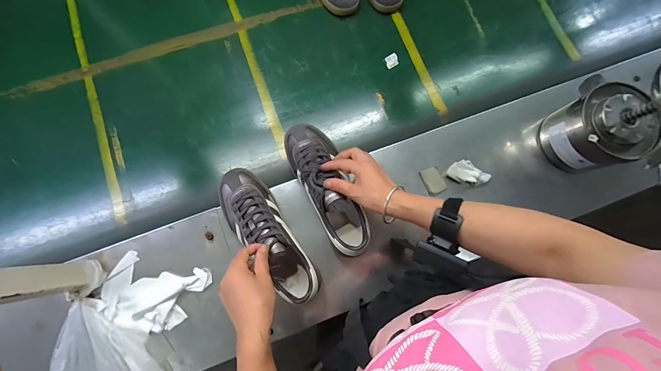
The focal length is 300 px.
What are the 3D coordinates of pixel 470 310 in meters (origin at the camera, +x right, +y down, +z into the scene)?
(0.121, 0.109, 0.264)

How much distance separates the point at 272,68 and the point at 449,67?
0.414 meters

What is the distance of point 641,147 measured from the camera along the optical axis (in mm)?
554

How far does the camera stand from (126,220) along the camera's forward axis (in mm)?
614

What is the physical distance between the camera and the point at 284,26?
28.15 inches

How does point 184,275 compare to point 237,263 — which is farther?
point 184,275

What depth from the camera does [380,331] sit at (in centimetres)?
38.5

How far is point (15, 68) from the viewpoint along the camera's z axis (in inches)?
34.34

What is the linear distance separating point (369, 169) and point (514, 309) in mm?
265

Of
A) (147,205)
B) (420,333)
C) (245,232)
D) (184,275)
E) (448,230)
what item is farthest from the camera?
(147,205)

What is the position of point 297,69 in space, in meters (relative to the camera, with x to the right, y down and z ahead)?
(-0.074, -0.262, 0.690)

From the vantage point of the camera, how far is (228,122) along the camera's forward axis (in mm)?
661

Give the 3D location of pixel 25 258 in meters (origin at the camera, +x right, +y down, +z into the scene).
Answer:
(-0.607, 0.145, 0.606)

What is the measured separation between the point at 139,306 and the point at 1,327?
387mm

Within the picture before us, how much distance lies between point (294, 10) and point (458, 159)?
51.5 cm

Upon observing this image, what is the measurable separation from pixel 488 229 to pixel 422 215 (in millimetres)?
83

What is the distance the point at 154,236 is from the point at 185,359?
23.3cm

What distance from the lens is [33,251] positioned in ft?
1.986

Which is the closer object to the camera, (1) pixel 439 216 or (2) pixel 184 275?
(1) pixel 439 216

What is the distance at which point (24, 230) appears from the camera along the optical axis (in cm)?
61.6

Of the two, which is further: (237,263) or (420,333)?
(237,263)

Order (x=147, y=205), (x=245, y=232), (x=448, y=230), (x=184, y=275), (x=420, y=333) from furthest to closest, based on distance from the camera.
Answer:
1. (x=147, y=205)
2. (x=184, y=275)
3. (x=245, y=232)
4. (x=448, y=230)
5. (x=420, y=333)

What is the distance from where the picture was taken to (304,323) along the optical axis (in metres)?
0.565
